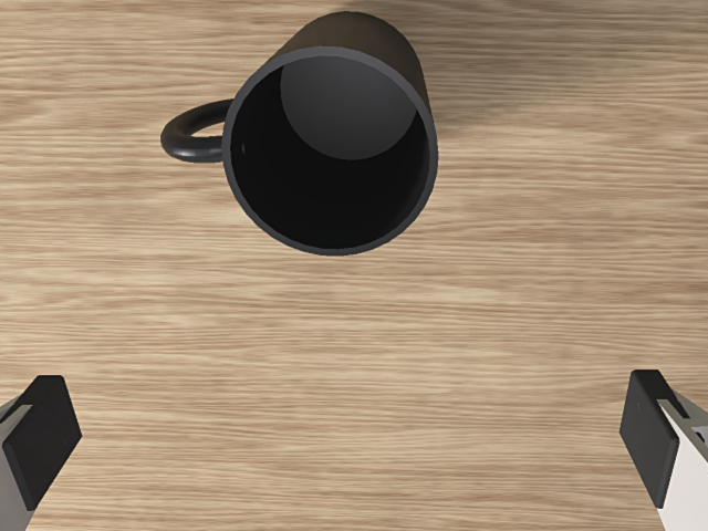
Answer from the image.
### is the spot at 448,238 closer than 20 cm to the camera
no

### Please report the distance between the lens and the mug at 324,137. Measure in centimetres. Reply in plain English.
Close to 31.7 cm.

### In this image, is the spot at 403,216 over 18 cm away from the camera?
yes

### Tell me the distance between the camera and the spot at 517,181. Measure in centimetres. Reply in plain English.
Close to 32.6 cm.

